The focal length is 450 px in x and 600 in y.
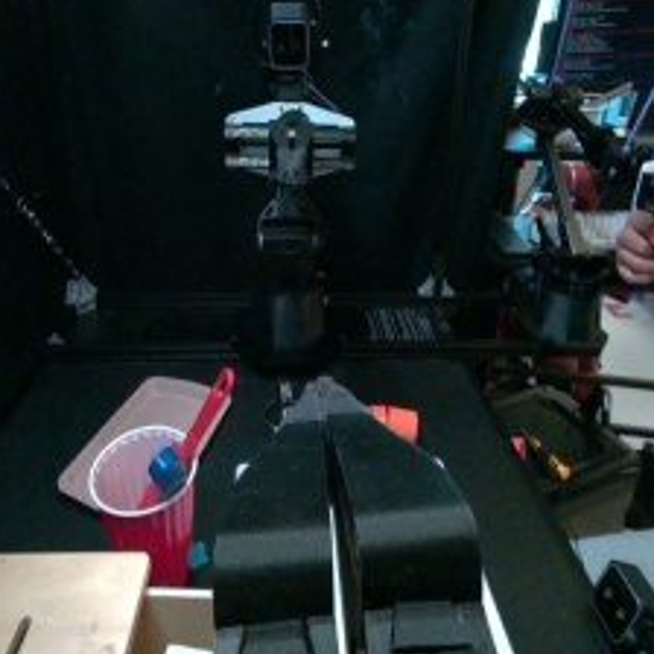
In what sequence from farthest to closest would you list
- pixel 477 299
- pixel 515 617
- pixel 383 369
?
pixel 477 299
pixel 383 369
pixel 515 617

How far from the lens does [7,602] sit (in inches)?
11.89

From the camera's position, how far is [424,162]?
85.9cm

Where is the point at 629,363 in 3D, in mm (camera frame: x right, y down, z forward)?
(1055, 96, 1594)

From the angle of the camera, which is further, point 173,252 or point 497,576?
point 173,252

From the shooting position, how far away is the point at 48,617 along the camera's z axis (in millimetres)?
295

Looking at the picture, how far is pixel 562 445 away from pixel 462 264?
314mm

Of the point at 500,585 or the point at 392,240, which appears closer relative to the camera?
the point at 500,585

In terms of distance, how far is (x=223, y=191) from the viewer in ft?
2.87

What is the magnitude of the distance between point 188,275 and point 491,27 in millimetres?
666

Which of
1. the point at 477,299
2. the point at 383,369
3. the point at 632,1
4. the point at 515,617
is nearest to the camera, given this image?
the point at 515,617

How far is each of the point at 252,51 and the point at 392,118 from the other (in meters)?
0.27

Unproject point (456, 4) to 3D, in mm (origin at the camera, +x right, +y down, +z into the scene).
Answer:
(217, -405, 758)

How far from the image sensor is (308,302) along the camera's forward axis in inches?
28.88

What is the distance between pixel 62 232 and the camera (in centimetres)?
83.9

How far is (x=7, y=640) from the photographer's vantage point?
0.929 feet

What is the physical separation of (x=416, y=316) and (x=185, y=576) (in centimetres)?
59.1

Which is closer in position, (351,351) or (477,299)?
(351,351)

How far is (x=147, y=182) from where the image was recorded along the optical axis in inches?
33.97

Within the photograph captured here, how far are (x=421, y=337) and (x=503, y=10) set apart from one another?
0.44 m

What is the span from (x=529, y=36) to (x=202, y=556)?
0.78 metres

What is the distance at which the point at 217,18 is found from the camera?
776 millimetres

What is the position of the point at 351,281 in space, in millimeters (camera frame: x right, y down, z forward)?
(50, -69, 927)
